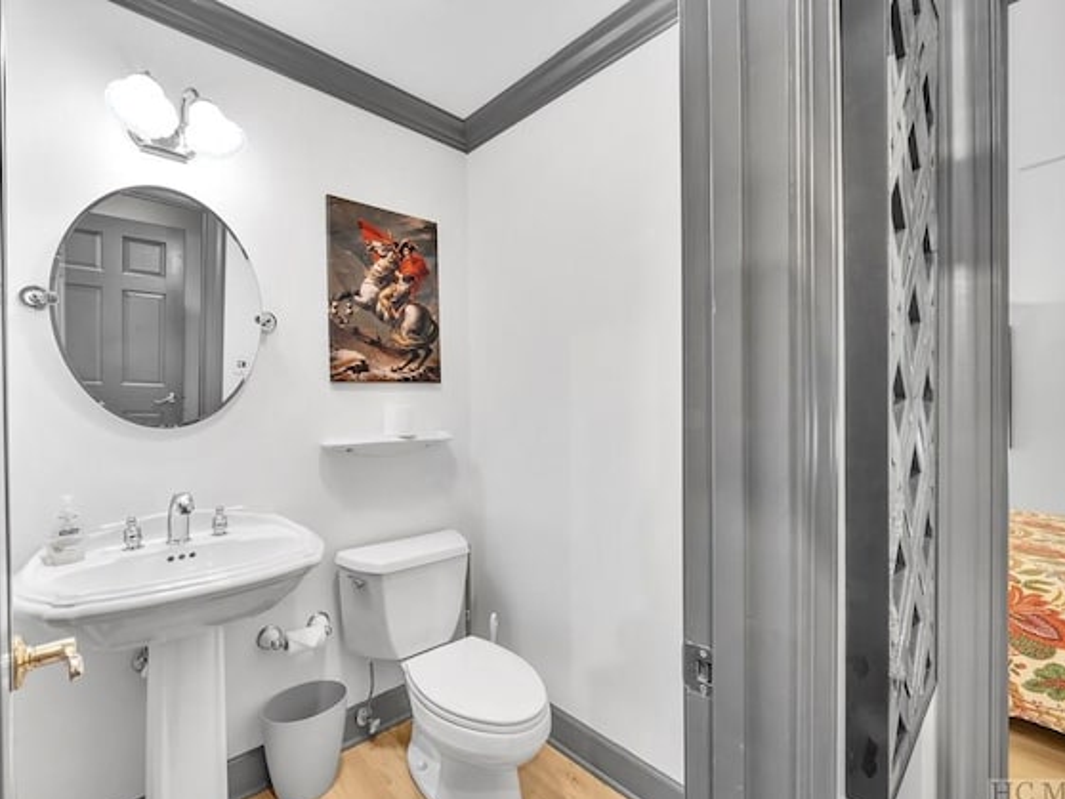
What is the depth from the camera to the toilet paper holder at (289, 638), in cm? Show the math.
Edges: (257, 646), (332, 626)
Actual span across the line of sight ≈ 24.4 cm
Span in the image = sqrt((332 - 257)^2 + (646 - 626)^2) = 78 px
Focal length ≈ 520 px
Depth = focal length * actual span / span in the image = 520 * 24.4 / 78 = 162.7 cm
